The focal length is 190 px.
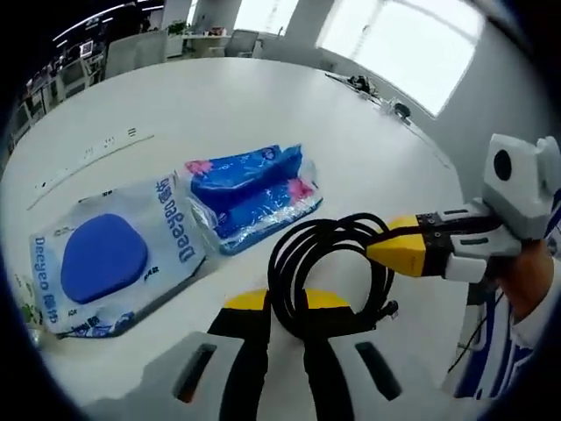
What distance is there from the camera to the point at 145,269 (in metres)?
0.109

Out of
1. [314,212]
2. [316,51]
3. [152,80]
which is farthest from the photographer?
[316,51]

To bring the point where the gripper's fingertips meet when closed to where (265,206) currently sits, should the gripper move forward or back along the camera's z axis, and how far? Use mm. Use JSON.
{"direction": "forward", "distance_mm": 58}

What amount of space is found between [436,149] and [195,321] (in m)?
1.410

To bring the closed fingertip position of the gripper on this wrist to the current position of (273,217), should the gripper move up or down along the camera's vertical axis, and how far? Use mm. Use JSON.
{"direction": "up", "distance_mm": 43}

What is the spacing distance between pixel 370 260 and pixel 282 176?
124 millimetres

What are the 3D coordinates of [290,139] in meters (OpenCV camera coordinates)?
(0.007, -0.111, 0.283)

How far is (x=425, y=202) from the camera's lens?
0.329 meters

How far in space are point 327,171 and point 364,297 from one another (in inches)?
7.00

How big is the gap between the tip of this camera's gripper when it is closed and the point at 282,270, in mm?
7

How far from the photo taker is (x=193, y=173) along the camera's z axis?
0.167 meters

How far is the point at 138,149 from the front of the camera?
0.591ft

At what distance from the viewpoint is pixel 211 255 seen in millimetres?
144

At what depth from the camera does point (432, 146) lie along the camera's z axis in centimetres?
86.8

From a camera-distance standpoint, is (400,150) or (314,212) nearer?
(314,212)

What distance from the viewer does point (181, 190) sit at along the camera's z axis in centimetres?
14.0

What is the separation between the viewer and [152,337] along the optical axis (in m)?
0.086

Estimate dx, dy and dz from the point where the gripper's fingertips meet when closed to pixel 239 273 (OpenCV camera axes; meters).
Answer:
(-0.036, 0.003, 0.019)

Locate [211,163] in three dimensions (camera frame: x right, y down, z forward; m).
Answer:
(-0.085, -0.052, 0.196)

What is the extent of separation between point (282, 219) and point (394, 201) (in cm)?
21.3

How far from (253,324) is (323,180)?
0.209 m

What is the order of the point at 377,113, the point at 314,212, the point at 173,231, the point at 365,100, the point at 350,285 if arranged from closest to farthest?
the point at 173,231 → the point at 350,285 → the point at 314,212 → the point at 377,113 → the point at 365,100

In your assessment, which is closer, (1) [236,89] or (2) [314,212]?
(2) [314,212]

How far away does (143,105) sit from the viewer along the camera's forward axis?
0.782 feet

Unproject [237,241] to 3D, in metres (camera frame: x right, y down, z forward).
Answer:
(-0.041, 0.028, 0.153)

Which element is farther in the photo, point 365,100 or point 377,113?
point 365,100

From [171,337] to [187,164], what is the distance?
16.4cm
